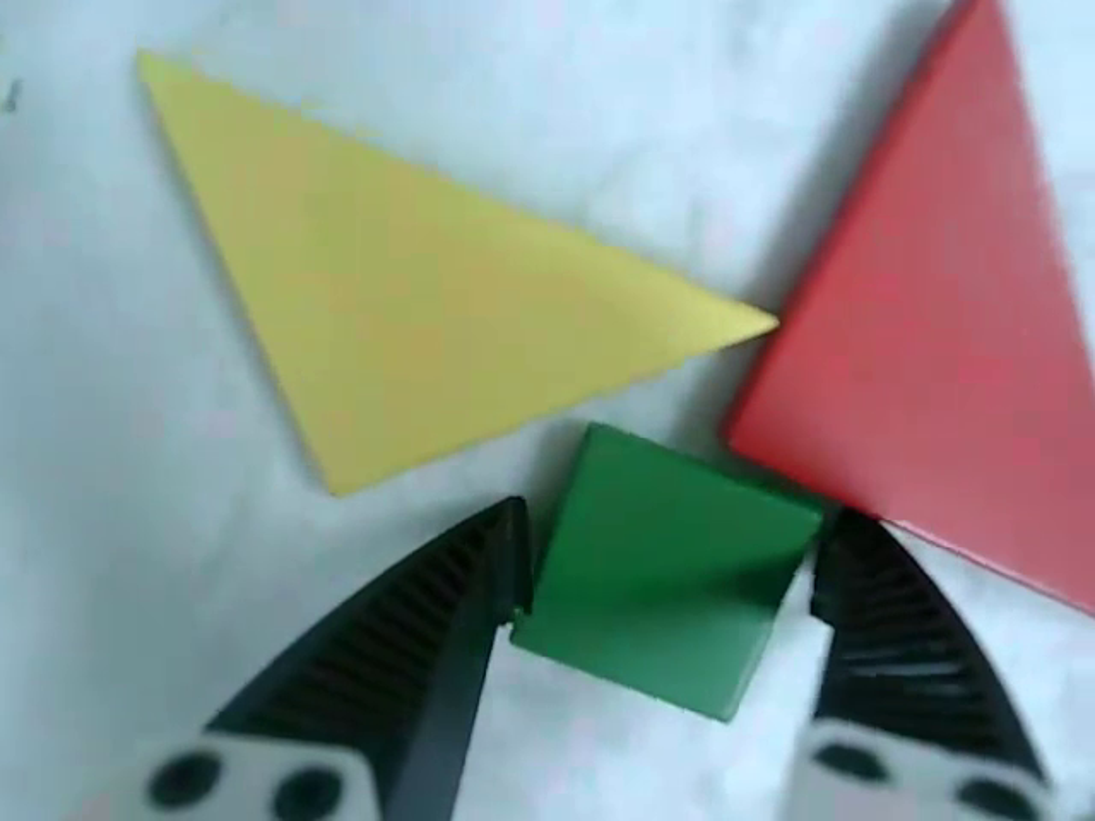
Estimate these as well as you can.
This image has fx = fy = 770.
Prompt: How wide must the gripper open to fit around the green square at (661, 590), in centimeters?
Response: Around 3.5 cm

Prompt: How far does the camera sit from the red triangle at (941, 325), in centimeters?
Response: Around 11.4 cm

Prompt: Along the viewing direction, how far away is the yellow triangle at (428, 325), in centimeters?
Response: Around 12.2 cm

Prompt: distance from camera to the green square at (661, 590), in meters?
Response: Around 0.118 m

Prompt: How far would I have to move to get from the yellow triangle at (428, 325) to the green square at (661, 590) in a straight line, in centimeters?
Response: Around 5.4 cm

